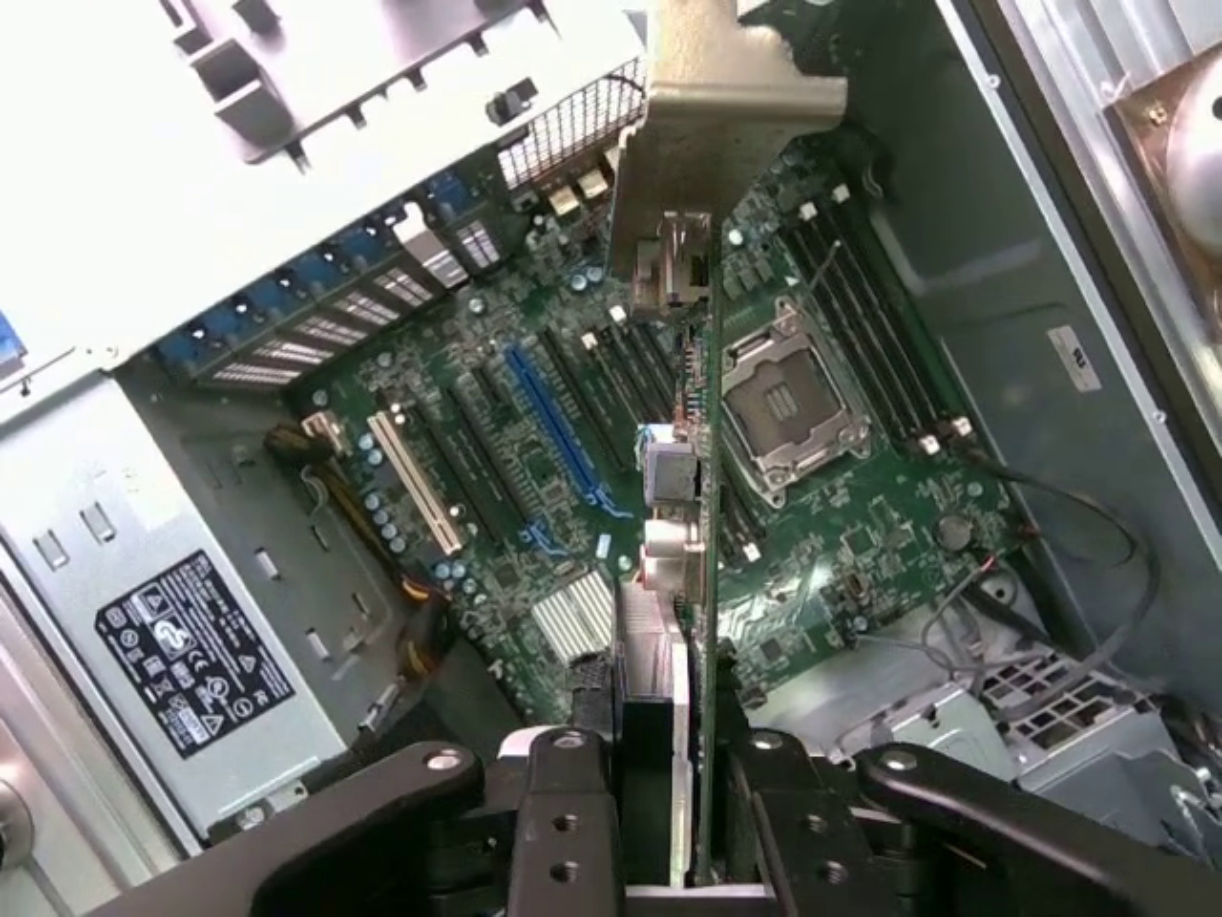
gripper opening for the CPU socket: 71 mm
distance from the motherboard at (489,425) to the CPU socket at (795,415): 171 mm
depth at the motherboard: 419 mm
